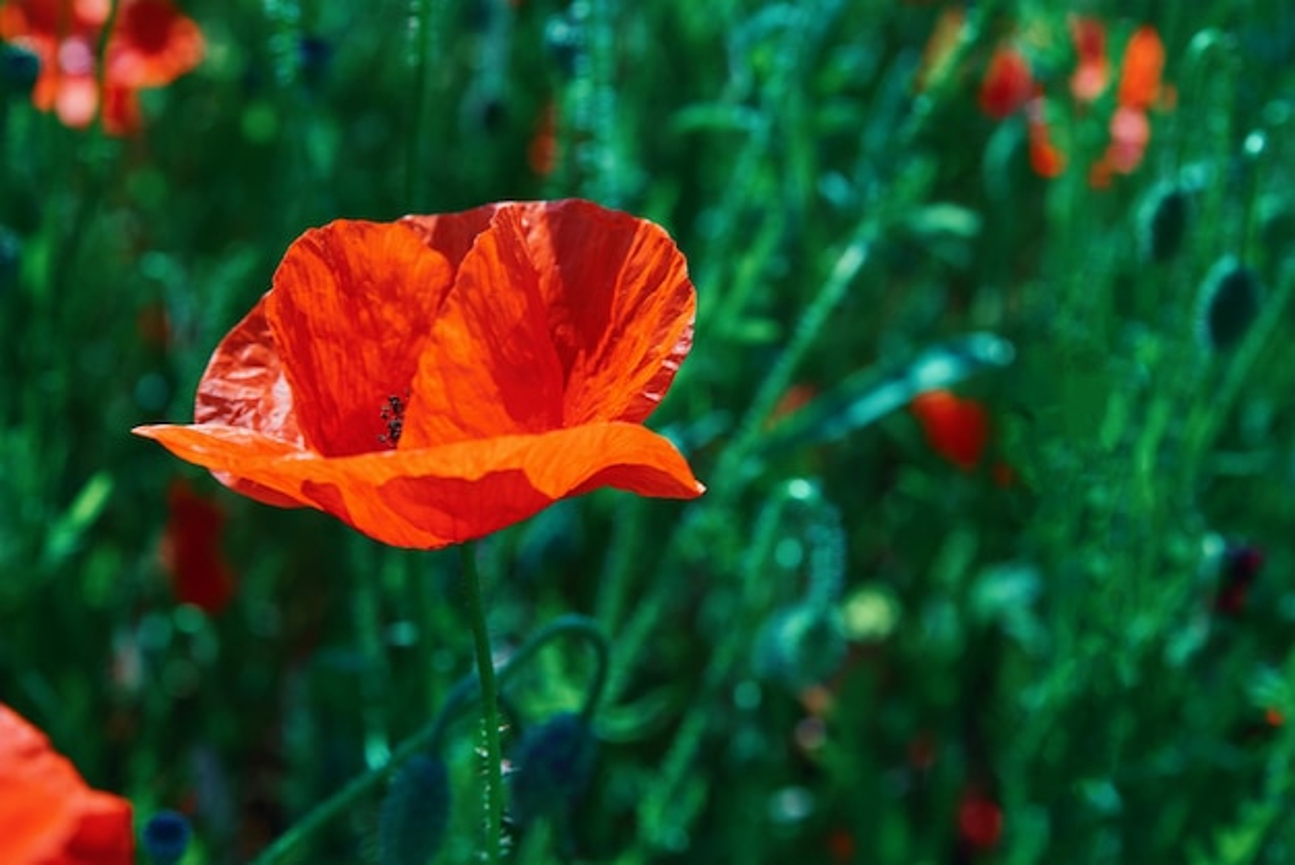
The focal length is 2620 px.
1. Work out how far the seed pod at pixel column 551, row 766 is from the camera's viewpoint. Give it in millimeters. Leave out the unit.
377
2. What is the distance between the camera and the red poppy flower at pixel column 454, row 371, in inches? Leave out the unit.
13.0
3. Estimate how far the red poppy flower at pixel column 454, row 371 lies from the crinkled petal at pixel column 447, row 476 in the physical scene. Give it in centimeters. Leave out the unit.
2.2
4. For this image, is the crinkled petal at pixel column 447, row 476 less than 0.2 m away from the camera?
Nope.
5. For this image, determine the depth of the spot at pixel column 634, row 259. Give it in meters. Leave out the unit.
0.350
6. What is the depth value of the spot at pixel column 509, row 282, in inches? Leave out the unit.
13.2
